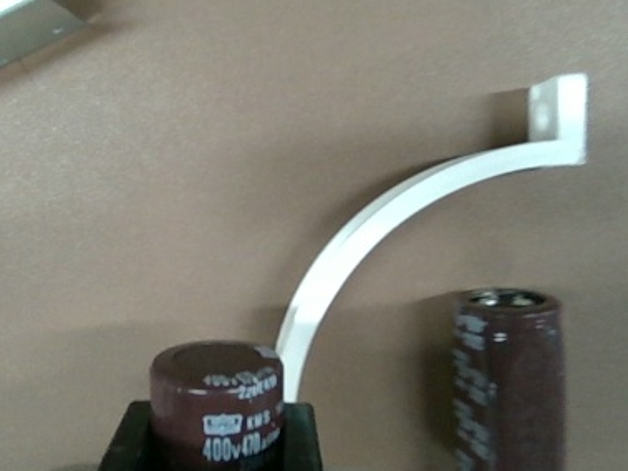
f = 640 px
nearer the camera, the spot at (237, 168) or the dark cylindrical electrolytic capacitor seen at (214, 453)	the dark cylindrical electrolytic capacitor seen at (214, 453)
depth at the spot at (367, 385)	21.3 cm
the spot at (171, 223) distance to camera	20.3 cm
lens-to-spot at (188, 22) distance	19.5 cm
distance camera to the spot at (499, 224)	20.8 cm
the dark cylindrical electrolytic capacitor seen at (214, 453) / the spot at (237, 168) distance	9.6 cm
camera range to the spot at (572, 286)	21.2 cm
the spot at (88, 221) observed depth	20.1 cm
